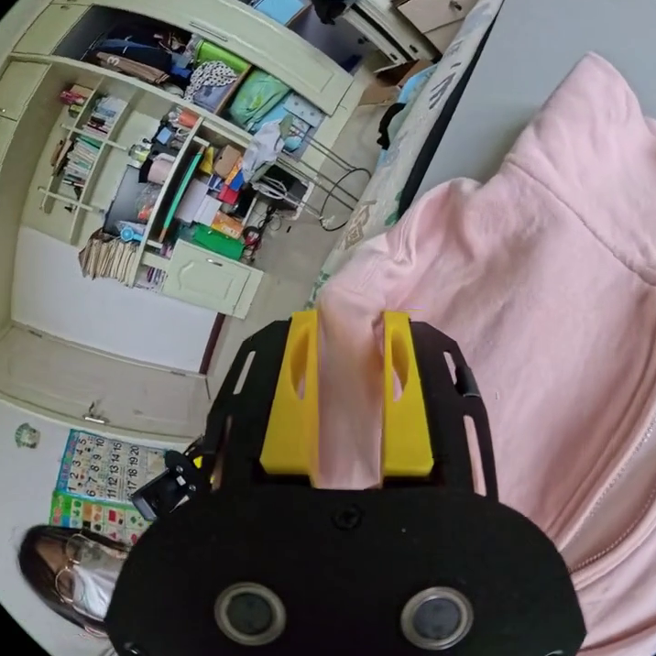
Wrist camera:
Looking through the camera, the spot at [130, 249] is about one hundred forty-seven centimetres away.
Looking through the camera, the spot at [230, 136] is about one hundred forty-two centimetres away.
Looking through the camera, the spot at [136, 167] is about one hundred forty-nine centimetres away.
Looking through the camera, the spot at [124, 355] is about two hundred twenty-one centimetres away.
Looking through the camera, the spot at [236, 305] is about two hundred three centimetres away.
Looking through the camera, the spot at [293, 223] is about one hundred eighty-three centimetres away.
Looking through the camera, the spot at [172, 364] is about two hundred fifty-four centimetres away.
